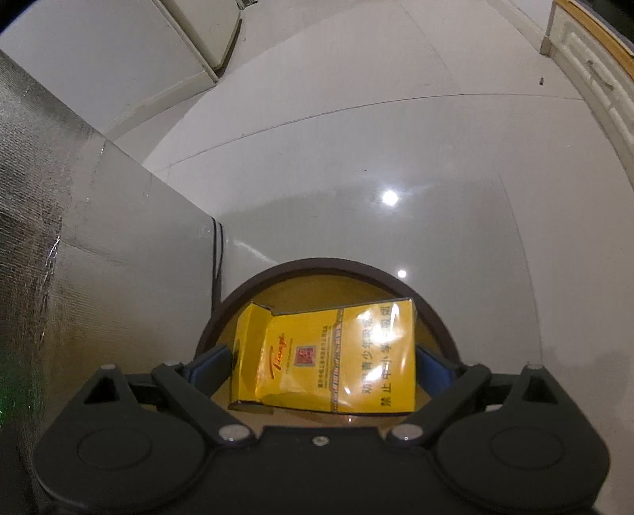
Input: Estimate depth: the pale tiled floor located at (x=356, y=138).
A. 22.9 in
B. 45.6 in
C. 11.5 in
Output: A.
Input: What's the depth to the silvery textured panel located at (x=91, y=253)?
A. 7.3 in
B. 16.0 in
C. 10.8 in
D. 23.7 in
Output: C.
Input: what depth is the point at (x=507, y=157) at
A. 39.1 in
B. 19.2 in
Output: B.
